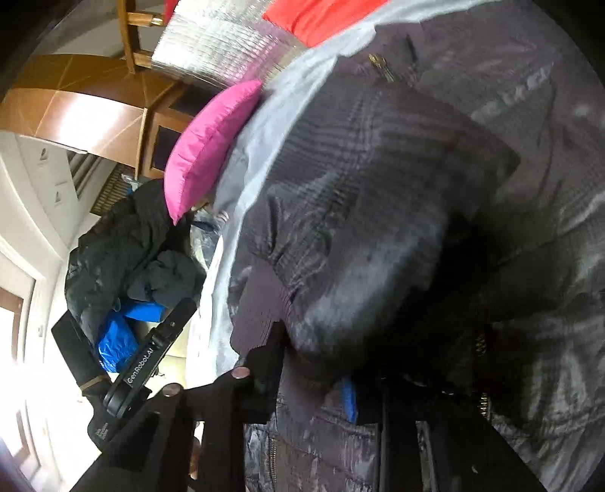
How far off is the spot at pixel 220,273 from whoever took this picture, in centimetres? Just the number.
52.2
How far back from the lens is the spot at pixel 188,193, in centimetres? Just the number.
50.4
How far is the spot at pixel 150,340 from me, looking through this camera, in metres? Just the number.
0.143
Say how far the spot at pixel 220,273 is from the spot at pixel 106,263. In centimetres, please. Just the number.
37.4
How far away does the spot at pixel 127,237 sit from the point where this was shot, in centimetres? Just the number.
54.2
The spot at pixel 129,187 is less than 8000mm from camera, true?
yes
